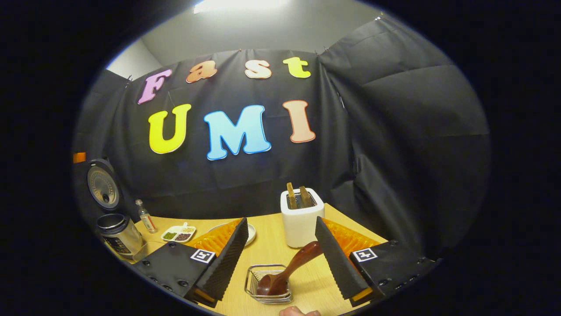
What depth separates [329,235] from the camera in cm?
9.5

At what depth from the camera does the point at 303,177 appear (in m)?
0.781

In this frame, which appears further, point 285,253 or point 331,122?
point 331,122

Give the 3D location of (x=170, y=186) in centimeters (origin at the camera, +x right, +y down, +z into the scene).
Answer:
(-61.7, 15.7, 58.5)

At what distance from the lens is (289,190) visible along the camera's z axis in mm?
397

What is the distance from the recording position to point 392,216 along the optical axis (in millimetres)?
482

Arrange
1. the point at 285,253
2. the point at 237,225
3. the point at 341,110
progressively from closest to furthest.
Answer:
the point at 237,225
the point at 285,253
the point at 341,110

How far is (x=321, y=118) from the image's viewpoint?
830 millimetres

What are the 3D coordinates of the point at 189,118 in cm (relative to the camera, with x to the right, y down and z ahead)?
(-51.0, -26.9, 62.2)

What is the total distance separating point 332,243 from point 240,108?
79.3 centimetres

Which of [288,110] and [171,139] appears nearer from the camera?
[171,139]

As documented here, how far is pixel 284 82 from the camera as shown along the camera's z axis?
0.802 metres

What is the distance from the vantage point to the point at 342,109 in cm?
80.4

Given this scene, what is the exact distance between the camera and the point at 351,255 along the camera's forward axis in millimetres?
61

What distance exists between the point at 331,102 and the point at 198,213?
1.125 meters

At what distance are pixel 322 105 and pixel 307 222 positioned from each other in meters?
0.805

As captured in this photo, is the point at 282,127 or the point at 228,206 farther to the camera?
the point at 282,127

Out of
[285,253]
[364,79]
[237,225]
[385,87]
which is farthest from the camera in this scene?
[364,79]

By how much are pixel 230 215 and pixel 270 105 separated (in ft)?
2.409

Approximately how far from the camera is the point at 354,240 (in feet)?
0.272

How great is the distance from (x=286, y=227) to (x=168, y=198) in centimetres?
70.6

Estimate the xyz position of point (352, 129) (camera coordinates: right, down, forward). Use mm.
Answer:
(436, -225, 777)

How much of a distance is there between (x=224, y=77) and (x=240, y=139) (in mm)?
494
